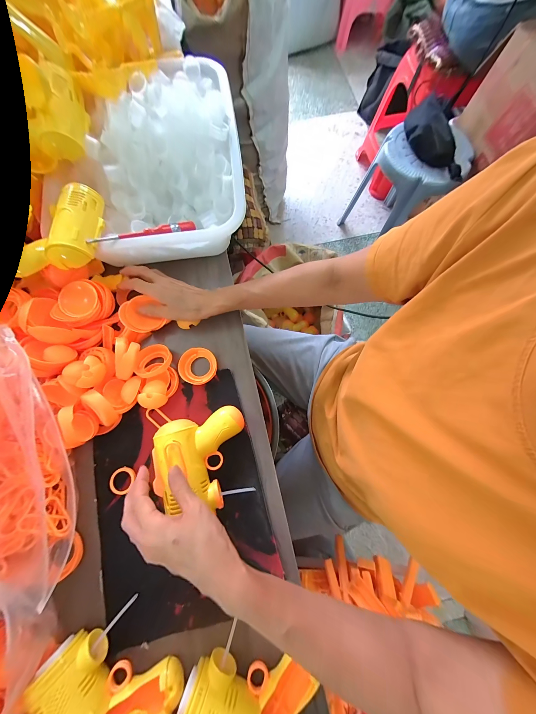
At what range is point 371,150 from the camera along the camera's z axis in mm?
1332

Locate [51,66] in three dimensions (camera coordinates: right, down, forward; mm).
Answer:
(-309, -414, 327)

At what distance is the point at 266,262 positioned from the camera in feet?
2.452

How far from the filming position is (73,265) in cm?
30.9

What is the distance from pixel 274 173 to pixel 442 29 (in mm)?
874

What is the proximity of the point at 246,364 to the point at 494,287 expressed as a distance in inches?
11.50

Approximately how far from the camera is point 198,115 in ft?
1.126

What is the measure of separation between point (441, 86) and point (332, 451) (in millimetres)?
1418

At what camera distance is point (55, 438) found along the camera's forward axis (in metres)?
0.309

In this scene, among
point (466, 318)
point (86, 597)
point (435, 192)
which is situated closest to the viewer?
point (466, 318)

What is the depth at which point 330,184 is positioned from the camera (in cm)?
135.8

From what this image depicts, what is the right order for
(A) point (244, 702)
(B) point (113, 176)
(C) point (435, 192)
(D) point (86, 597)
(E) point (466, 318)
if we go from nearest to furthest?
(E) point (466, 318), (A) point (244, 702), (D) point (86, 597), (B) point (113, 176), (C) point (435, 192)

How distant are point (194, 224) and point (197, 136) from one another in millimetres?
125

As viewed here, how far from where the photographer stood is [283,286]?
348mm

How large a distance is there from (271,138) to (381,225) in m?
0.756

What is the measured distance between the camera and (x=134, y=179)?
0.368 meters

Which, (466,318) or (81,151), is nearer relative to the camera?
(466,318)

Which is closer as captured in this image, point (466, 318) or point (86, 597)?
point (466, 318)

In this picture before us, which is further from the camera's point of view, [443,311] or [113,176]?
[113,176]

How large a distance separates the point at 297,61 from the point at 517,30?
1529mm

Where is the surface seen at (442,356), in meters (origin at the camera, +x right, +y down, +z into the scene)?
(0.138, -0.001, 0.181)

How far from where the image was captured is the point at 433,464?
0.591 ft

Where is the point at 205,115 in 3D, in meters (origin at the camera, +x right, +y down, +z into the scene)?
(-0.095, -0.366, 0.347)
